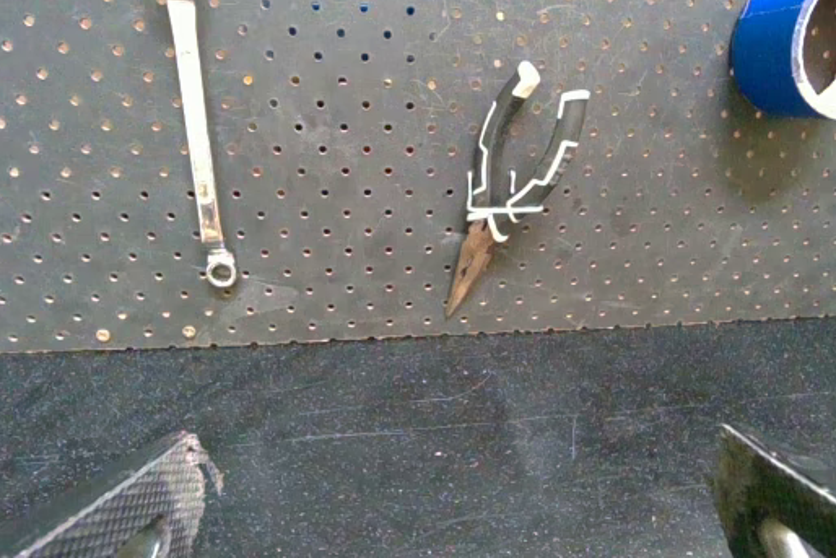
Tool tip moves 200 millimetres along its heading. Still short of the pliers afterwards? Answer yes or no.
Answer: yes
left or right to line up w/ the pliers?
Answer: right
